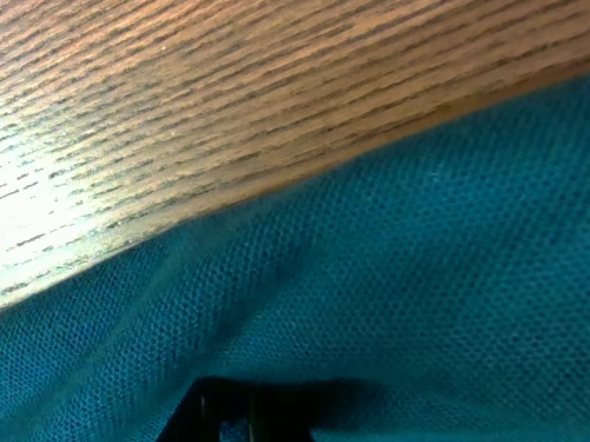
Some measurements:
**Check: point x=324, y=43 nearer than 20cm to camera? Yes or no?**
yes

**Estimate the camera's range to point x=380, y=321. Reply in plain English.**
From the look of it, point x=380, y=321 is 7.9cm from the camera.

**Straight-line distance, point x=380, y=321 to point x=397, y=28? Reply in plain English.**
The 3D distance between point x=380, y=321 and point x=397, y=28 comes to 5.1cm.

**Could you estimate how far point x=36, y=434 is from the camera? Reply in plain English.**
The photo places point x=36, y=434 at a depth of 9.2cm.

**In this picture, how far from the camera is point x=268, y=245? Reply in plain English.**
The camera is separated from point x=268, y=245 by 7.9cm.

**Range to point x=397, y=28? Reply in plain English.**
From the viewpoint of this photo, point x=397, y=28 is 8.1cm away.

